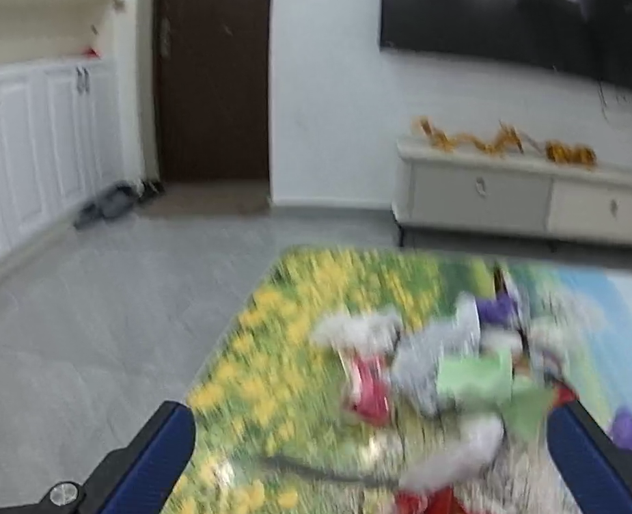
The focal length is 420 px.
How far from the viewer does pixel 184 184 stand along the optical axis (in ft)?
9.014

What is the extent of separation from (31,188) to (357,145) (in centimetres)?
163.7

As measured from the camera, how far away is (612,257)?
164.2cm

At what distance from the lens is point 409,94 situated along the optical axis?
5.678 feet

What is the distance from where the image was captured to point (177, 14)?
7.534 ft

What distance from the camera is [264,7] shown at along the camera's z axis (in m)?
2.207

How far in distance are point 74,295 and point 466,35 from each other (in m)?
1.908

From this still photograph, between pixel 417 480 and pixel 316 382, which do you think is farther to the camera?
pixel 316 382

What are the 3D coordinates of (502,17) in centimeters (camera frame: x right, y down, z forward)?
(75.1, -104.0, 144.9)

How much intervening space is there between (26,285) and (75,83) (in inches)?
44.92

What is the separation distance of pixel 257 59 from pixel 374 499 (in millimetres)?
2534

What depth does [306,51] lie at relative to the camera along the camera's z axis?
173.2cm

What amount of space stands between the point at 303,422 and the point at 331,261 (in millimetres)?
299

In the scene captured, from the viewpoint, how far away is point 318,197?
203.0 cm

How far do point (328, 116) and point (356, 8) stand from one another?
51.9 cm

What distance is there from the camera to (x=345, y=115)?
1827mm

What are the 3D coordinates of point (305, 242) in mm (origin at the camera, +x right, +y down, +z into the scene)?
(-45, -61, 1825)

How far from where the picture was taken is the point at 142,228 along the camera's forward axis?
2.061 meters

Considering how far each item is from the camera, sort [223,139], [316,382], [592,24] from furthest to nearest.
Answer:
[223,139] > [592,24] > [316,382]

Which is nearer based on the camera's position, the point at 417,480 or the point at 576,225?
the point at 417,480

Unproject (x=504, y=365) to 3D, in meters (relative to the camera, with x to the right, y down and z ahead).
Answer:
(0.153, 0.088, 0.311)

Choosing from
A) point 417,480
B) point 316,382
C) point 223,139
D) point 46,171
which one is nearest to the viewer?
point 417,480

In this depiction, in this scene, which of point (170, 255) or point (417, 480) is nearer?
point (417, 480)
